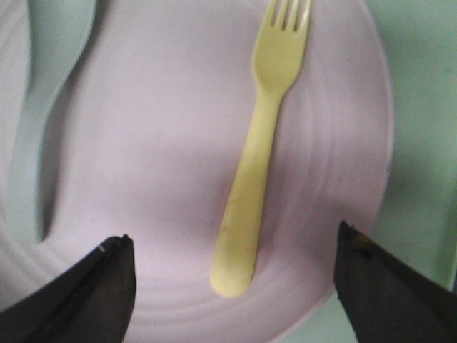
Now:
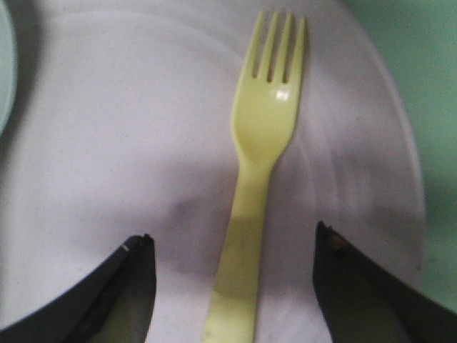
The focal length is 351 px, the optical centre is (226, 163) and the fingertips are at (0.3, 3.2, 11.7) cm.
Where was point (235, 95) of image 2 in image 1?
[257, 39]
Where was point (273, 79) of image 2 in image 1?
[286, 28]
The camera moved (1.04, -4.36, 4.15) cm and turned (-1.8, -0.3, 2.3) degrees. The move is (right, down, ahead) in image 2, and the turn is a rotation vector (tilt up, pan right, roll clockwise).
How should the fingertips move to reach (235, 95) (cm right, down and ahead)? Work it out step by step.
Match in image 1: (257, 39)
Lens distortion: small
Corrected for the turn = (257, 39) rotated by (1.8, 0.3, -2.3) degrees = (254, 25)
Disparity in y = 25 - 95 = -70 px
Pixels from centre = 25 - 163 = -138 px
Depth = (focal length × move down - pixels from centre × move ahead) / disparity = (351 × (-4.36) - (-138) × 4.15) / (-70) = (-1530.36 - (-572.7)) / (-70) = -957.66 / (-70) = 13.7 cm
Right of the camera = (x - centre x) × depth / focal length = (235 - 226) × 13.7 / 351 = 0.4 cm
Down from the camera = (y - centre y) × depth / focal length = (95 - 163) × 13.7 / 351 = -2.7 cm
Offset = (right, down, depth) - fingertips = (0.4, -2.7, 13.7) - (0.3, 3.2, 11.7) = (0.1, -5.9, 2.0) cm
Between the fingers? no
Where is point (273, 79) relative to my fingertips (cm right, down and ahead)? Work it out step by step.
Match in image 1: (286, 28)
Lens distortion: small
Corrected for the turn = (286, 28) rotated by (1.8, 0.3, -2.3) degrees = (283, 13)
Disparity in y = 13 - 79 = -66 px
Pixels from centre = 13 - 163 = -150 px
Depth = (focal length × move down - pixels from centre × move ahead) / disparity = (351 × (-4.36) - (-150) × 4.15) / (-66) = (-1530.36 - (-622.5)) / (-66) = -907.86 / (-66) = 13.8 cm
Right of the camera = (x - centre x) × depth / focal length = (273 - 226) × 13.8 / 351 = 1.8 cm
Down from the camera = (y - centre y) × depth / focal length = (79 - 163) × 13.8 / 351 = -3.3 cm
Offset = (right, down, depth) - fingertips = (1.8, -3.3, 13.8) - (0.3, 3.2, 11.7) = (1.5, -6.5, 2.1) cm
Between the fingers? no
